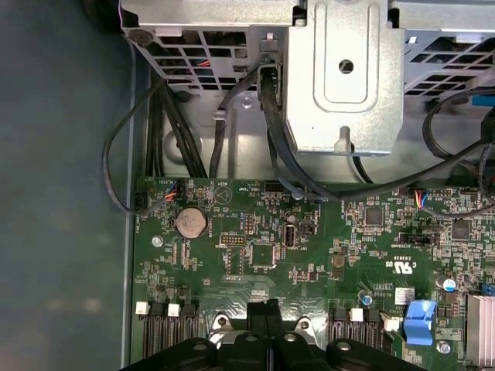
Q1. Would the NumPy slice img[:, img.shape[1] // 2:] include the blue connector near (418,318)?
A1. yes

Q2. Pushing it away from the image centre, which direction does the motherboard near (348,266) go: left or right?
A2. right

